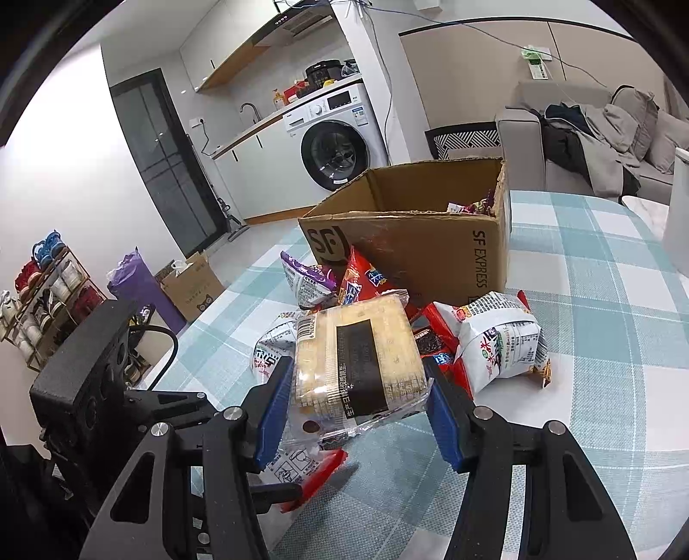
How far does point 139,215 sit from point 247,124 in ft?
5.59

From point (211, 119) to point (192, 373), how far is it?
120.80 inches

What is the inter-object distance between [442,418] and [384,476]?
0.12 metres

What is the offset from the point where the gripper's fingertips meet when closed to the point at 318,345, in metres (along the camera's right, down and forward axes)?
(-0.020, -0.012, 0.001)

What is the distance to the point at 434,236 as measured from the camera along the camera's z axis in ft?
0.66

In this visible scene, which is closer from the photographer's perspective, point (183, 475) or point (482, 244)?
point (183, 475)

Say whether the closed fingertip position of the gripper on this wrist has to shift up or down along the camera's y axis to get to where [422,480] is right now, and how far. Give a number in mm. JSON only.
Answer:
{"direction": "down", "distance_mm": 92}

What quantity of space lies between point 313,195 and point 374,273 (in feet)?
6.54

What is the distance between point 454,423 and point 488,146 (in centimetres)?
202.2

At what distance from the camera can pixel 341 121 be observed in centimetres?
139.5

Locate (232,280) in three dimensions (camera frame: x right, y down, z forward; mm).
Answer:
(-909, -124, 1788)

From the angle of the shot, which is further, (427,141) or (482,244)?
(427,141)

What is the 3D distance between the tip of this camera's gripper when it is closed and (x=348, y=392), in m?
0.03

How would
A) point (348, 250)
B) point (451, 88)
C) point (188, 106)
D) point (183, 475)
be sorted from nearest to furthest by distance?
point (183, 475), point (348, 250), point (451, 88), point (188, 106)

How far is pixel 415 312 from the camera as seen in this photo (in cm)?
26.3

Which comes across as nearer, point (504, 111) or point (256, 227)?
point (504, 111)

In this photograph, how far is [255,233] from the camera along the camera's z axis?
246.1cm

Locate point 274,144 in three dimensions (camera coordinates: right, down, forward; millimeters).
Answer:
(-667, -1247, 1812)

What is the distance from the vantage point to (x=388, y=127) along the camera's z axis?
136.4 centimetres

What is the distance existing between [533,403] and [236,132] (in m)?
3.32

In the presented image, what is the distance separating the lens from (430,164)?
31.9 cm

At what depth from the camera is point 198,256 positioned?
1.45 m

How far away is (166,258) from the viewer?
157.0 centimetres

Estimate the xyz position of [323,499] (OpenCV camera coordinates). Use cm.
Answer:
(-2.5, 15.3, 15.6)

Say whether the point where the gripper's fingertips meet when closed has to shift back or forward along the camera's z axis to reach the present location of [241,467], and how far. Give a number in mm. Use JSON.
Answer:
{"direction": "back", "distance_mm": 71}

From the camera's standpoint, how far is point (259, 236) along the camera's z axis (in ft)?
7.61

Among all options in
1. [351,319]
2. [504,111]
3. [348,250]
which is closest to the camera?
[351,319]
